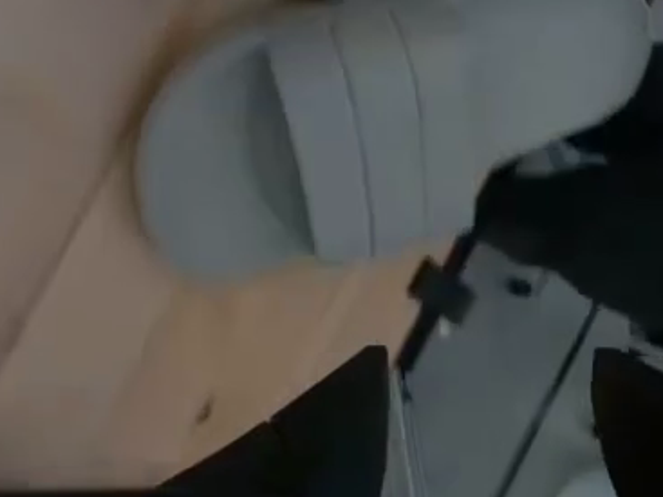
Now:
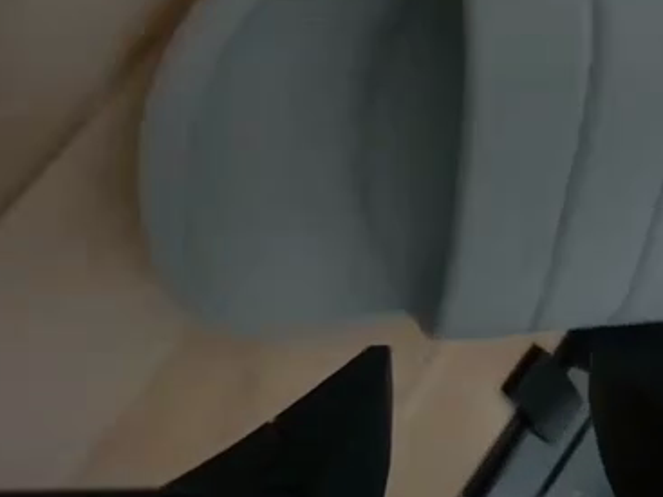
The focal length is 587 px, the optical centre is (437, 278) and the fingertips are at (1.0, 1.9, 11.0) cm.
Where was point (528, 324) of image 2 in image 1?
[369, 251]
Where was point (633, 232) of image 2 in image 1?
[411, 197]
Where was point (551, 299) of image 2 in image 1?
[376, 237]
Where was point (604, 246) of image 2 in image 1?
[396, 207]
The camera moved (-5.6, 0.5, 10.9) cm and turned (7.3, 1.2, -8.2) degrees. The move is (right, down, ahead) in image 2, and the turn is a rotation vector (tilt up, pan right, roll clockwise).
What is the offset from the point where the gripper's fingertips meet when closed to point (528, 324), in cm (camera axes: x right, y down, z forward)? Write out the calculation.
In image 1: (369, 251)
Lens distortion: small
Corrected for the turn = (369, 251) rotated by (-7.3, -1.2, 8.2) degrees = (356, 315)
Parallax in x = 356 − 528 = -172 px
Pixels from centre = 356 − 437 = -81 px
Depth = (focal length × move right − pixels from centre × move ahead) / parallax = (587 × (-5.6) − (-81) × 10.9) / (-172) = (-3287.2 − (-882.9)) / (-172) = -2404.3 / (-172) = 14.0 cm
Right of the camera = (x − centre x) × depth / focal length = (528 − 437) × 14.0 / 587 = 2.2 cm
Down from the camera = (y − centre y) × depth / focal length = (324 − 278) × 14.0 / 587 = 1.1 cm
From the fingertips = (right, down, depth) − fingertips = (2.2, 1.1, 14.0) − (1.0, 1.9, 11.0) = (1.2, -0.8, 3.0) cm
Would closing now pinch that exact spot? no
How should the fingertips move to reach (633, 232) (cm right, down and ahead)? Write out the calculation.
In image 1: (411, 197)
Lens distortion: small
Corrected for the turn = (411, 197) rotated by (-7.3, -1.2, 8.2) degrees = (405, 268)
Parallax in x = 405 − 633 = -228 px
Pixels from centre = 405 − 437 = -32 px
Depth = (focal length × move right − pixels from centre × move ahead) / parallax = (587 × (-5.6) − (-32) × 10.9) / (-228) = (-3287.2 − (-348.8)) / (-228) = -2938.4 / (-228) = 12.9 cm
Right of the camera = (x − centre x) × depth / focal length = (633 − 437) × 12.9 / 587 = 4.3 cm
Down from the camera = (y − centre y) × depth / focal length = (232 − 278) × 12.9 / 587 = -1.0 cm
From the fingertips = (right, down, depth) − fingertips = (4.3, -1.0, 12.9) − (1.0, 1.9, 11.0) = (3.3, -2.9, 1.9) cm
Would closing now pinch that exact spot? no
